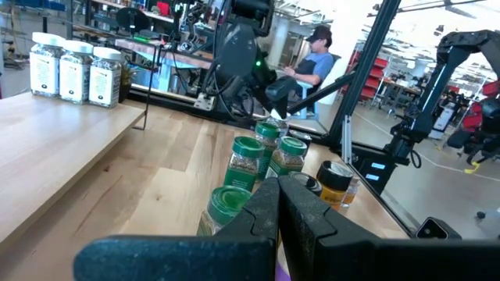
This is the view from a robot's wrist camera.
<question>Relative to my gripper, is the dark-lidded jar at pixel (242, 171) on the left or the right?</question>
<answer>left</answer>
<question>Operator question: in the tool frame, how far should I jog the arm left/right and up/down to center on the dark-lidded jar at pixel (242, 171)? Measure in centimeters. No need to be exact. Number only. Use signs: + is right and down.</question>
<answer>-2, 10</answer>
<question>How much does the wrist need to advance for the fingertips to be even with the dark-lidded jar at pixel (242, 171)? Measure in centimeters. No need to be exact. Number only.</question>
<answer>22</answer>
